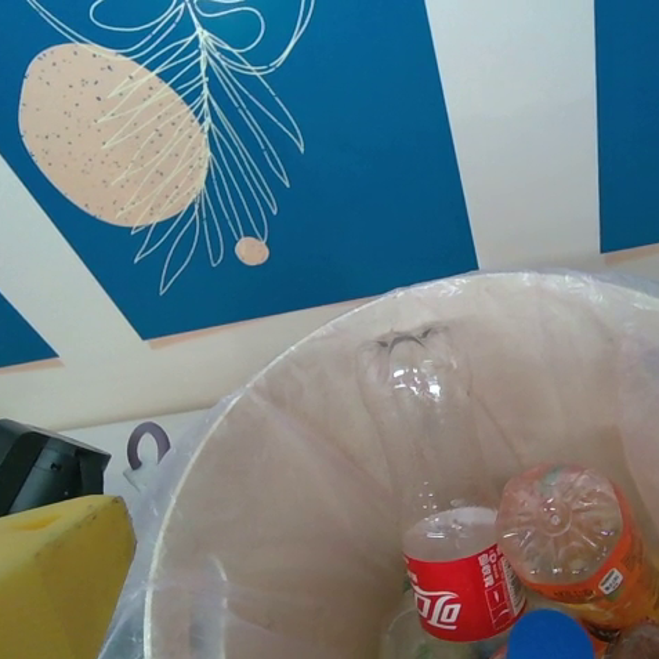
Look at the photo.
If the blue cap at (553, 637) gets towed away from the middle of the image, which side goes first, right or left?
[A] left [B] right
[B] right
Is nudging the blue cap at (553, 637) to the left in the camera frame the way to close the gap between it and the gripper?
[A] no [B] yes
[B] yes
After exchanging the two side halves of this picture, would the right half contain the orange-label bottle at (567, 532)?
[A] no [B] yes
[A] no
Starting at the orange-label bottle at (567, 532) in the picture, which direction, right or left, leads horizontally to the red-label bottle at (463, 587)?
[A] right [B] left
[B] left
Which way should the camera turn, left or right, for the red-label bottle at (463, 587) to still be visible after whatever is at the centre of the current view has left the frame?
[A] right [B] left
[A] right
